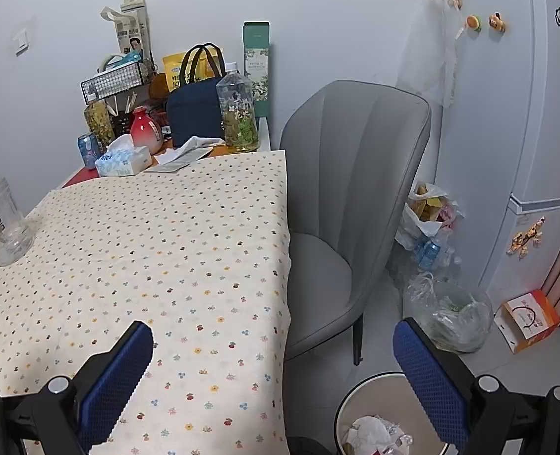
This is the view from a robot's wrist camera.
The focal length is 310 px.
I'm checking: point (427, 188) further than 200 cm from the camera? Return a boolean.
false

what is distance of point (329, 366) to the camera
101.4 cm

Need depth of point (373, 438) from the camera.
60.8 cm

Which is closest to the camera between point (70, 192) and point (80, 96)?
point (70, 192)

